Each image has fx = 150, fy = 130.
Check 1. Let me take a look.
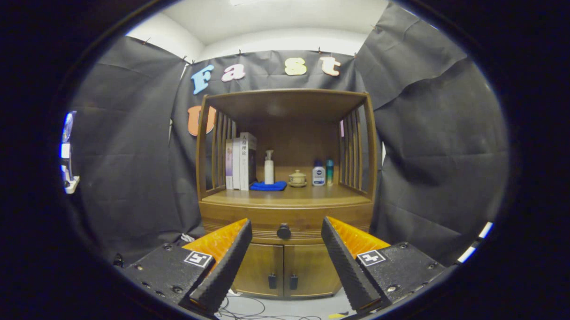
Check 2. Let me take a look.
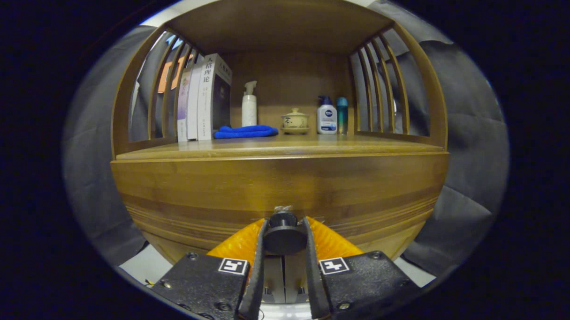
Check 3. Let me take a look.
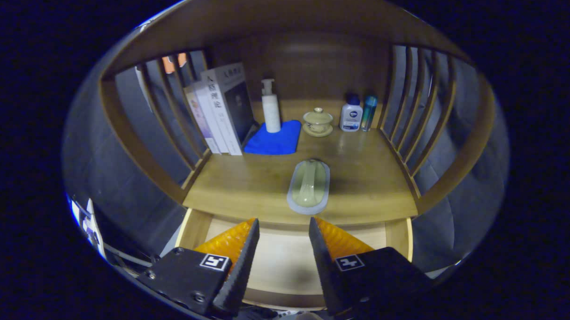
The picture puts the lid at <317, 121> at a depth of 38 centimetres.
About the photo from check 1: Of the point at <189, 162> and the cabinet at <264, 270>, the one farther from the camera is the point at <189, 162>.
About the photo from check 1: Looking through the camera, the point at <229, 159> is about 61 centimetres away.
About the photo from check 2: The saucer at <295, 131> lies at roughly 40 centimetres from the camera.
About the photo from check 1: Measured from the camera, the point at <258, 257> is 38 centimetres away.
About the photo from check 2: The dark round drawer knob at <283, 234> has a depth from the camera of 10 centimetres.
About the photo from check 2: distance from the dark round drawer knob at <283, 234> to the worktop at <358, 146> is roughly 11 centimetres
